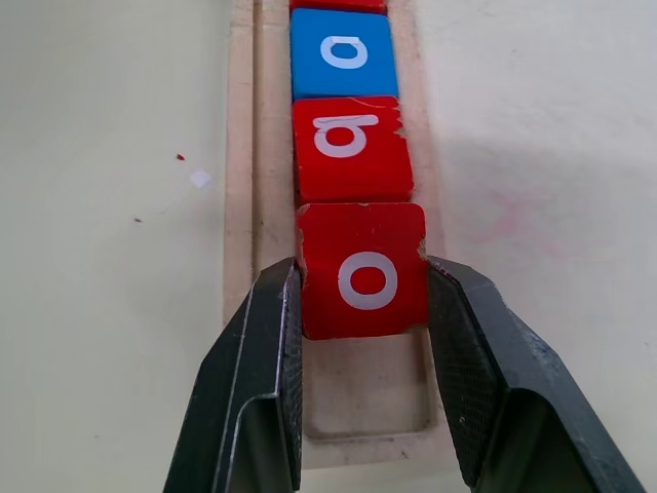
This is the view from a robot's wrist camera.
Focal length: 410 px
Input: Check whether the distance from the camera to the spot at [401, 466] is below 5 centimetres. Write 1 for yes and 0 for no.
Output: 0
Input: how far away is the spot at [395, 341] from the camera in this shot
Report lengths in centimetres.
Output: 10.7 centimetres
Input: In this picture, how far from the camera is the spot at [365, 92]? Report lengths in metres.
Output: 0.117 metres
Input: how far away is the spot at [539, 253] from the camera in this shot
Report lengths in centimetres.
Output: 12.1 centimetres
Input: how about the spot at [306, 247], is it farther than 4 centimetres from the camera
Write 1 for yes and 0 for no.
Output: 1
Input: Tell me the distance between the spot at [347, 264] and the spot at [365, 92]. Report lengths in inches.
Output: 2.1 inches
